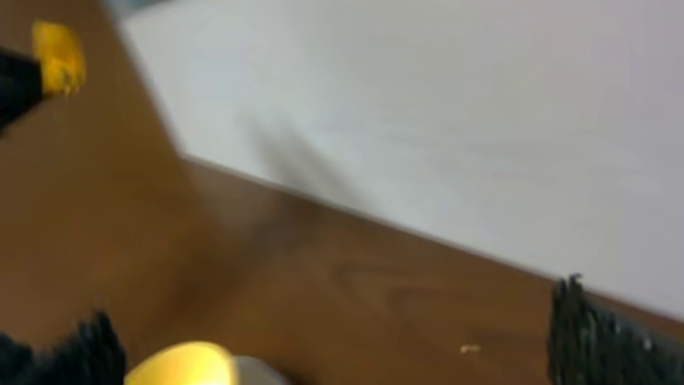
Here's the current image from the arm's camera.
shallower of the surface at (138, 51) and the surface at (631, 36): surface at (631, 36)
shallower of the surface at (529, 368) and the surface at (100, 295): surface at (529, 368)
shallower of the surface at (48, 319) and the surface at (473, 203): surface at (473, 203)
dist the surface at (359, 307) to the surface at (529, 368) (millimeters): 185
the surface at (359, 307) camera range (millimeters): 499
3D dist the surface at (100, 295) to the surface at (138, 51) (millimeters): 593
